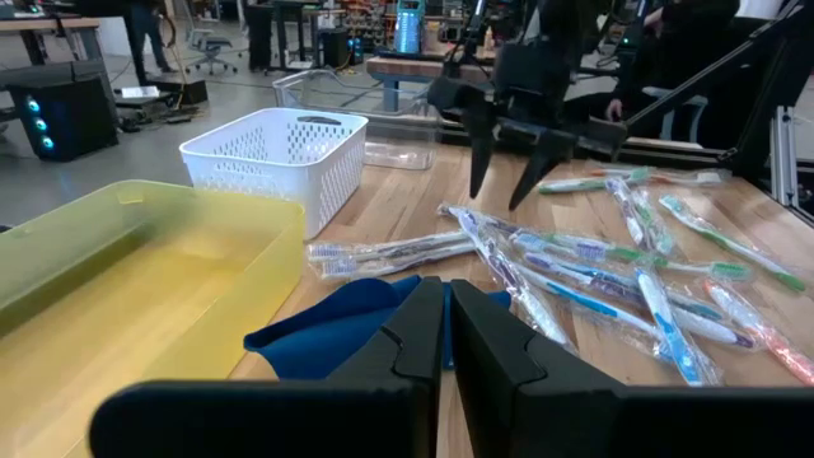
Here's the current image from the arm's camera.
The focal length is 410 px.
If the white basket at pixel (272, 169) were slid sideways to the farther side edge of the photo, which edge would it reach, left or right?
[A] left [B] right
[B]
Suppose I mirror this picture across its vertical axis. Would the yellow tray at pixel (154, 269) then appear on the right or left?
[A] left [B] right
[B]
Moving sideways, through which edge could the yellow tray at pixel (154, 269) leave the frame only after the longer trip: left or right?
[A] left [B] right
[B]
